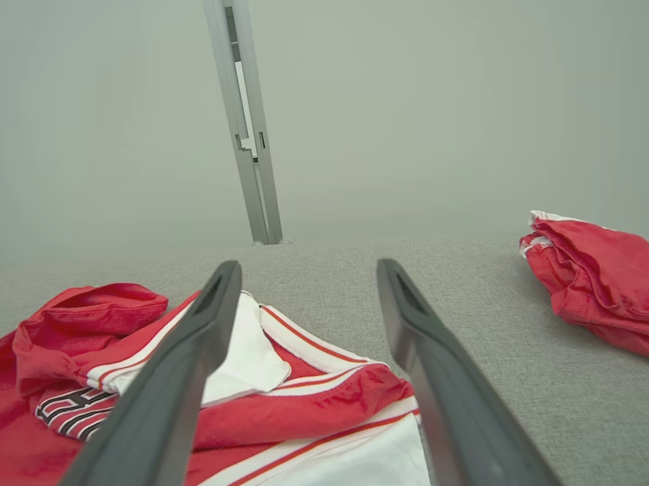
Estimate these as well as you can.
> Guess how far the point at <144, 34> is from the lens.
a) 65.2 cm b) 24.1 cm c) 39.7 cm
a
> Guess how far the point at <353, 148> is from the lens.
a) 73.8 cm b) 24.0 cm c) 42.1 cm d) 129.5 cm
a
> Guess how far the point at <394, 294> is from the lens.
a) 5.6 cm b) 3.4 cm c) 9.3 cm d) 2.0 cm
c
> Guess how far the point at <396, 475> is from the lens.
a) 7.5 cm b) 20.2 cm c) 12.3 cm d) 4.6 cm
b
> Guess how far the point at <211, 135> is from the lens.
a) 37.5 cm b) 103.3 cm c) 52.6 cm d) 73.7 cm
d
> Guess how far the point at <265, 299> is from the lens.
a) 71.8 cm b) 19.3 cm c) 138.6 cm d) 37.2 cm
d
